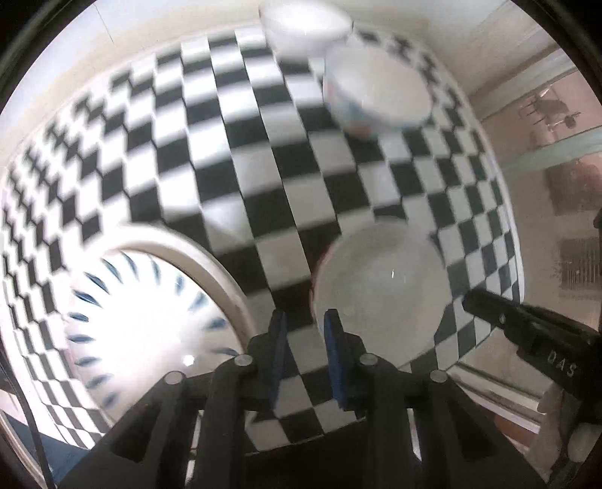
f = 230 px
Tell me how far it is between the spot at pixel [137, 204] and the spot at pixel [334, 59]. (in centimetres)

Best guess: 23.2 cm.

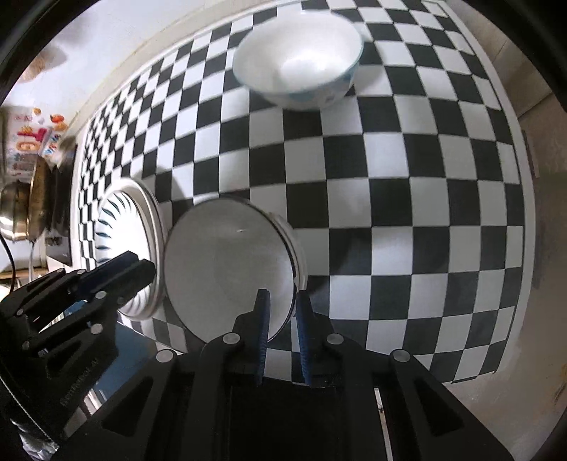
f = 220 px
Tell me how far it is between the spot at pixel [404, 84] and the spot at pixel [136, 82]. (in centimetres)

Best guess: 47.6 cm.

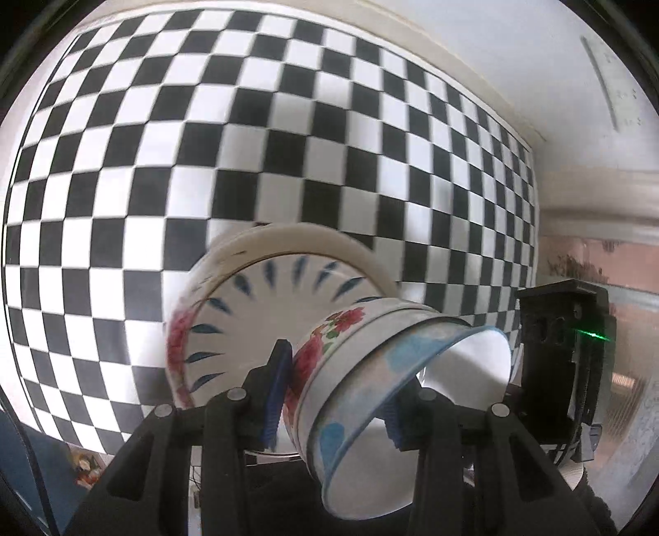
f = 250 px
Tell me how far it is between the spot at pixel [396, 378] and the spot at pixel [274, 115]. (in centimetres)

Best guess: 21.2 cm.

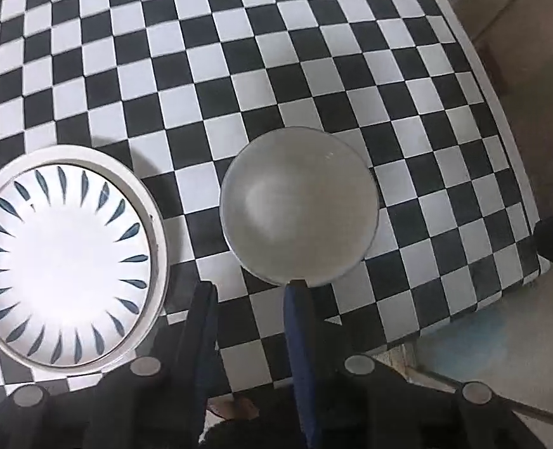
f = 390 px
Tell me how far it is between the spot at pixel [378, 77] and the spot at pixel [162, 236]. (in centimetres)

Best guess: 28.2 cm.

